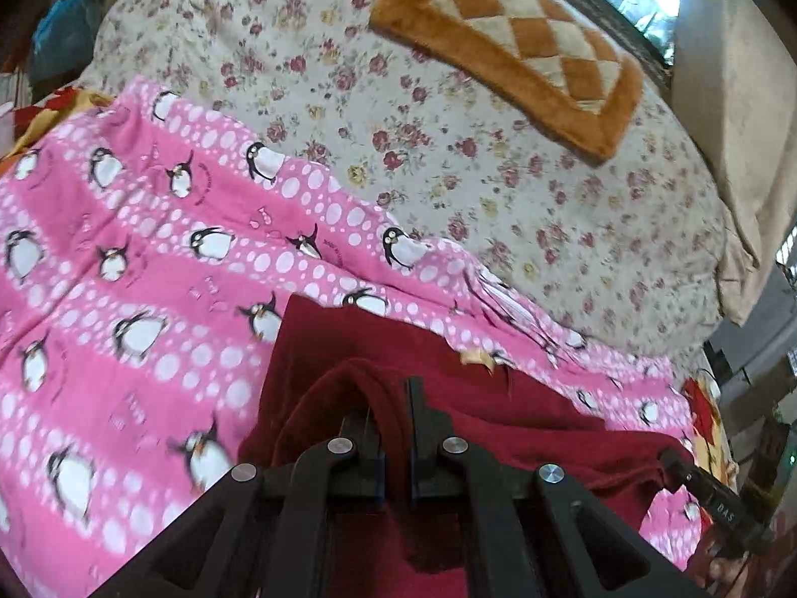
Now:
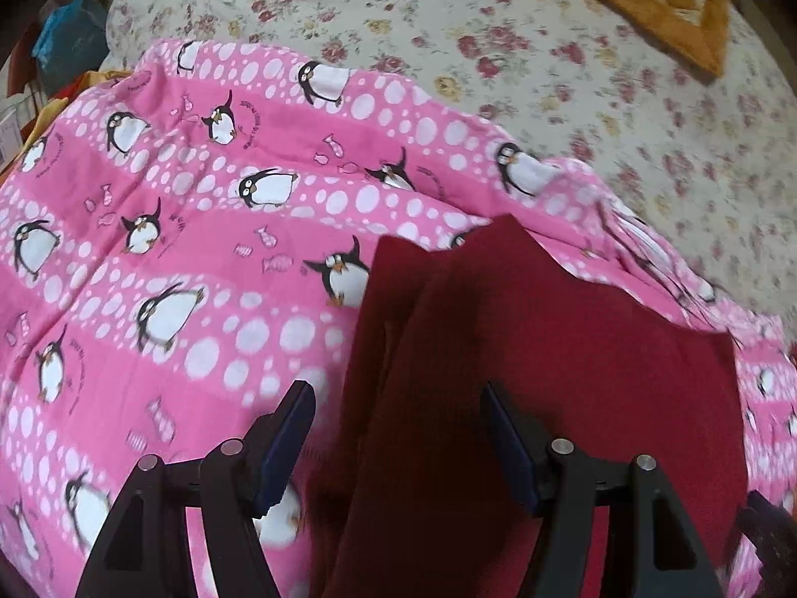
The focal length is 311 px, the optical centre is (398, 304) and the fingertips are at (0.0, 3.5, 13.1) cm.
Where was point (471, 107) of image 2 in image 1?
[372, 193]
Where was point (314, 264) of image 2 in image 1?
[244, 310]
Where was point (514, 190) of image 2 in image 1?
[395, 263]
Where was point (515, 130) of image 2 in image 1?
[404, 214]
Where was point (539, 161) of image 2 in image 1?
[417, 241]
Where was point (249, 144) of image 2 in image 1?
[200, 202]
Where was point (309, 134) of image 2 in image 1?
[248, 203]
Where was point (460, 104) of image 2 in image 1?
[364, 190]
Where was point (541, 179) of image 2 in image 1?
[415, 256]
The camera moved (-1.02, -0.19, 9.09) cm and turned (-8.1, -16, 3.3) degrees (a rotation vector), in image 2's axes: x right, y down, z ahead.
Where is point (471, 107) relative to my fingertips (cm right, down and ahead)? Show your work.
Same point in image 1: (372, 193)
Lens distortion: too large to triangulate
Depth by eye: about 23.4 cm
Right of the camera: about 6.6 cm
Down from the camera: about -17.8 cm
Offset = (right, down, depth) - fingertips = (6.6, -17.8, 23.4) - (0.0, 3.5, 13.1) = (6.6, -21.3, 10.3) cm
Between the fingers? no
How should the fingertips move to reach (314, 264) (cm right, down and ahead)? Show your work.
Same point in image 1: (244, 310)
Lens distortion: too large to triangulate
Depth by eye: about 19.9 cm
Right of the camera = (x - centre x) * depth / focal length = (314 - 398) * 19.9 / 311 = -5.4 cm
Down from the camera = (y - centre y) * depth / focal length = (264 - 304) * 19.9 / 311 = -2.6 cm
Offset = (right, down, depth) - fingertips = (-5.4, -2.6, 19.9) - (0.0, 3.5, 13.1) = (-5.4, -6.1, 6.8) cm
Between the fingers? no
